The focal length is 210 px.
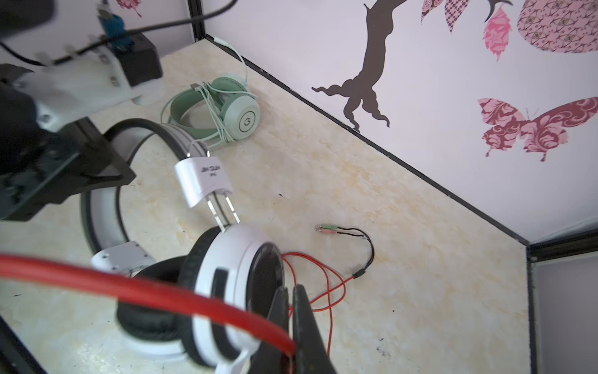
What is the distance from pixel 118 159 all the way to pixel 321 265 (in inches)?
14.27

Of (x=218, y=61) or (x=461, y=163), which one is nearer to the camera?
(x=461, y=163)

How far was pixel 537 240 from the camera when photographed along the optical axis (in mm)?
557

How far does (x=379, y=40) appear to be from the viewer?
0.489m

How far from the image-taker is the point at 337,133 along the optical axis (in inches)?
23.94

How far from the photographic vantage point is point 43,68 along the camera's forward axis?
5.56 inches

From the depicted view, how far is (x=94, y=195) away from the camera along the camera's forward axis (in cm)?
21.5

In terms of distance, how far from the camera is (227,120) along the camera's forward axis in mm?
464

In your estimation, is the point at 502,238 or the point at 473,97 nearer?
the point at 473,97

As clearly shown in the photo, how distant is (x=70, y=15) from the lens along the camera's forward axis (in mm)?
477

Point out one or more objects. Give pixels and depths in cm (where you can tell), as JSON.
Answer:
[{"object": "pale cord", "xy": [213, 110]}, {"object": "green headphones", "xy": [242, 113], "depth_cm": 46.6}, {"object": "red cord", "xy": [145, 288]}]

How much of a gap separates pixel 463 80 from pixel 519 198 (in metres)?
0.326

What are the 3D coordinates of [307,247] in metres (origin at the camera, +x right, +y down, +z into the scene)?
(0.036, 0.136, 0.431)

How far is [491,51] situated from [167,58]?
0.802 metres

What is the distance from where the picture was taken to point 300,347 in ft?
0.201

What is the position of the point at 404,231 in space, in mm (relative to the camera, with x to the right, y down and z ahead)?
(267, 119, 489)

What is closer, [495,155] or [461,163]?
[495,155]

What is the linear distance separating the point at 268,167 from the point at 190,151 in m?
0.336
